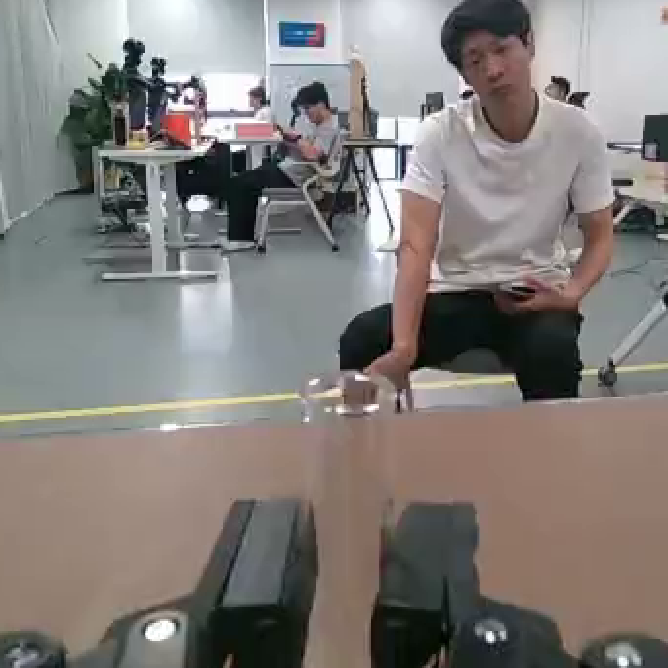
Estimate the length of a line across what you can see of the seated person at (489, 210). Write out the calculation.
Physical span ≈ 47.8 cm
Opposite edges: (401, 189), (614, 240)
Apparent span = √((614 − 401)² + (240 − 189)²) = 219 px
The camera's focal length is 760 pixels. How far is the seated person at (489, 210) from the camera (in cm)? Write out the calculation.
Depth = focal length × physical span / apparent span = 760 × 47.8 / 219 = 165.9 cm
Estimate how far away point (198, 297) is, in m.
3.992
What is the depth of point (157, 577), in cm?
42.7
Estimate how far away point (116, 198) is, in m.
5.820
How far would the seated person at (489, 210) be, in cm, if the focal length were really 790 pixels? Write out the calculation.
Depth = focal length × physical span / apparent span = 790 × 47.8 / 219 = 172.4 cm
